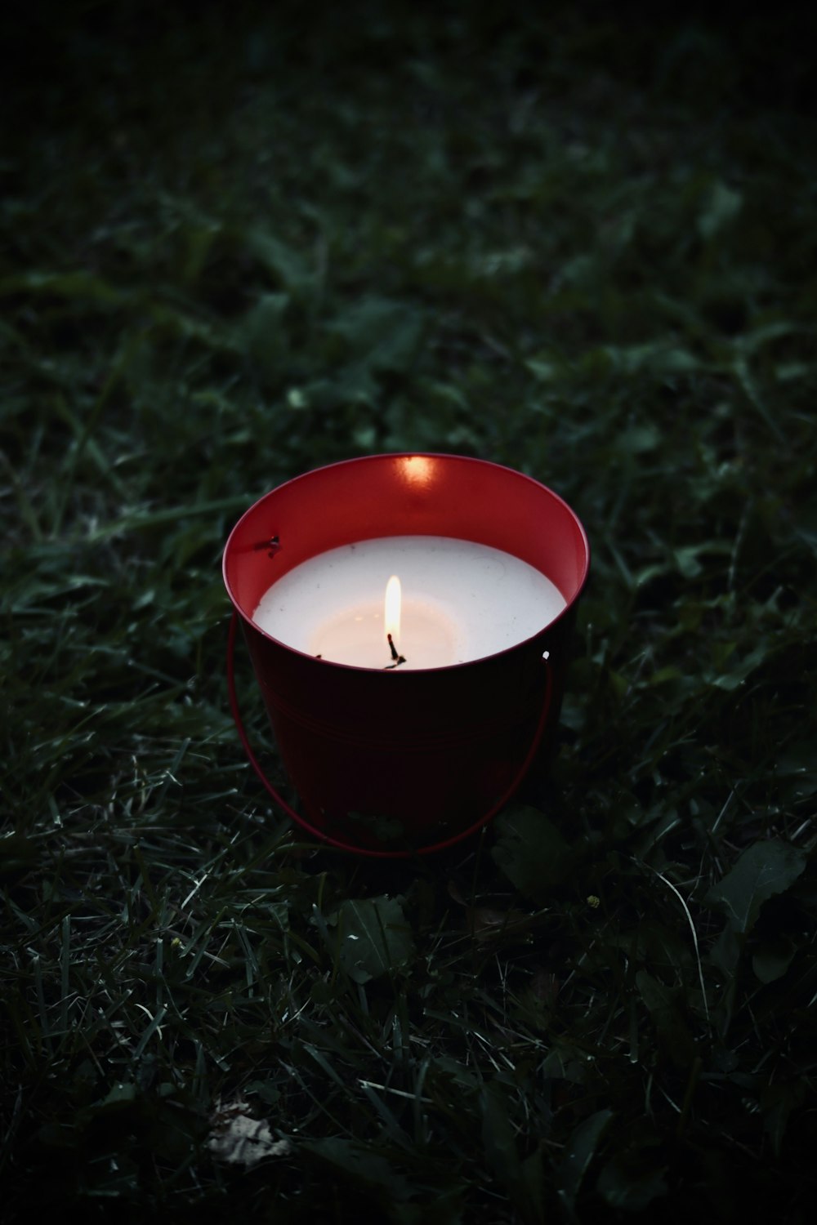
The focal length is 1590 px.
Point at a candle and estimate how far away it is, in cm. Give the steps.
Pixel: (426, 612)
Endpoints: (255, 609), (564, 599)
Span in pixels = √((564 - 255)² + (609 - 599)²) = 309 px
True span ≈ 10.8 cm
Depth = focal length · true span / span in pixels = 1590 · 10.8 / 309 = 55.6 cm
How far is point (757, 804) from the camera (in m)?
0.573
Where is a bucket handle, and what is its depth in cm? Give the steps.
Pixel: (369, 849)
Endpoints: (242, 741), (515, 788)
Span in pixels = √((515 - 242)² + (788 - 741)²) = 277 px
True span ≈ 9.3 cm
Depth = focal length · true span / span in pixels = 1590 · 9.3 / 277 = 53.4 cm
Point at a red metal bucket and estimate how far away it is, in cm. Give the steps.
Pixel: (407, 718)
Endpoints: (392, 854), (417, 457)
Span in pixels = √((417 - 392)² + (854 - 457)²) = 398 px
True span ≈ 13.2 cm
Depth = focal length · true span / span in pixels = 1590 · 13.2 / 398 = 52.7 cm
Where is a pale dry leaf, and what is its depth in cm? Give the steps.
Pixel: (243, 1136)
Endpoints: (211, 1121), (286, 1155)
Span in pixels = √((286 - 211)² + (1155 - 1121)²) = 82 px
True span ≈ 2.5 cm
Depth = focal length · true span / span in pixels = 1590 · 2.5 / 82 = 48.5 cm
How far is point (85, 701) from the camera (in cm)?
62.4
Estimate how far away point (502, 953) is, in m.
0.535
